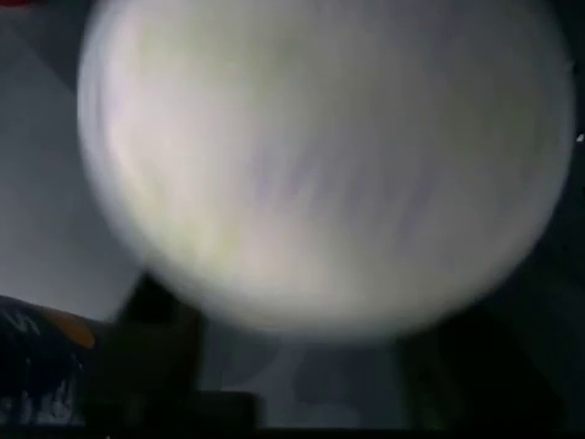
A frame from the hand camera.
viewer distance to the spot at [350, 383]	23.3 cm.
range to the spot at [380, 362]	23.9 cm.
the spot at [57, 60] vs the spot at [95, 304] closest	The spot at [95, 304].
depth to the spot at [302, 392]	22.9 cm.
